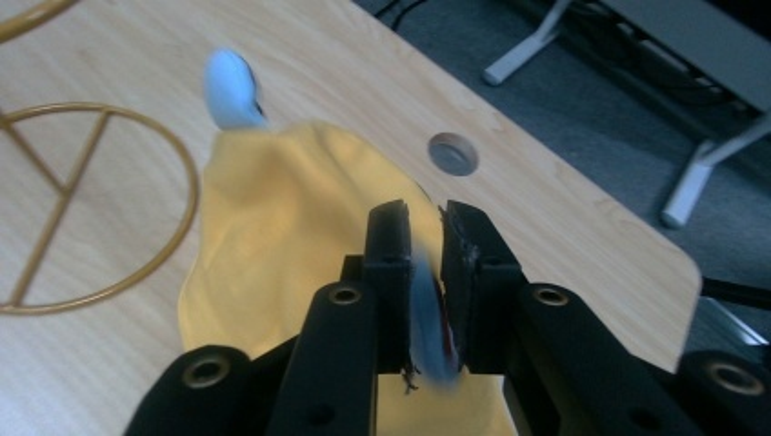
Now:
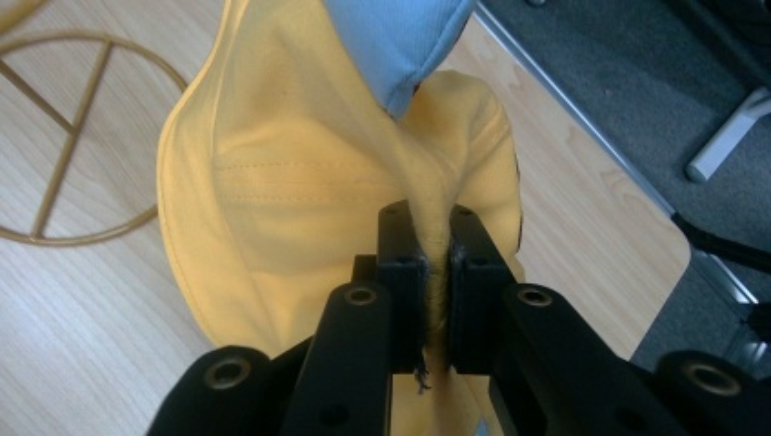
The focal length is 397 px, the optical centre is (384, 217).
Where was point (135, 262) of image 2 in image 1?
[126, 325]
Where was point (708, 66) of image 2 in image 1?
[655, 125]
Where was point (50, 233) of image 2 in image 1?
[30, 301]
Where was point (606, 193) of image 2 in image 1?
[604, 221]
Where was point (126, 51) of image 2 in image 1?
[123, 119]
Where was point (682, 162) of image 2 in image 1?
[656, 211]
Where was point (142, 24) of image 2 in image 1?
[139, 95]
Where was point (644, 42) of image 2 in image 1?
[596, 110]
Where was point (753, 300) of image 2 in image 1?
[762, 341]
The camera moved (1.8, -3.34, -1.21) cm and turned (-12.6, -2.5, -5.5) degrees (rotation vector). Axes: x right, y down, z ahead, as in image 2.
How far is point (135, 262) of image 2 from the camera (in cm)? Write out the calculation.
In image 1: (126, 325)
Lens distortion: small
Without the rotation = (126, 325) rotated by (12.6, 2.5, 5.5) degrees = (152, 211)
Disparity in y = 211 − 262 = -51 px
Pixels from centre = 211 − 217 = -6 px
Depth = (focal length × move down − pixels from centre × move ahead) ÷ disparity = (397 × (-3.34) − (-6) × (-1.21)) ÷ (-51) = (-1325.98 − 7.26) ÷ (-51) = -1333.24 ÷ (-51) = 26.1 cm
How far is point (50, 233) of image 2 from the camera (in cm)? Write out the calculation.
In image 1: (30, 301)
Lens distortion: small
Without the rotation = (30, 301) rotated by (12.6, 2.5, 5.5) degrees = (62, 180)
Disparity in y = 180 − 233 = -53 px
Pixels from centre = 180 − 217 = -37 px
Depth = (focal length × move down − pixels from centre × move ahead) ÷ disparity = (397 × (-3.34) − (-37) × (-1.21)) ÷ (-53) = (-1325.98 − 44.77) ÷ (-53) = -1370.75 ÷ (-53) = 25.9 cm
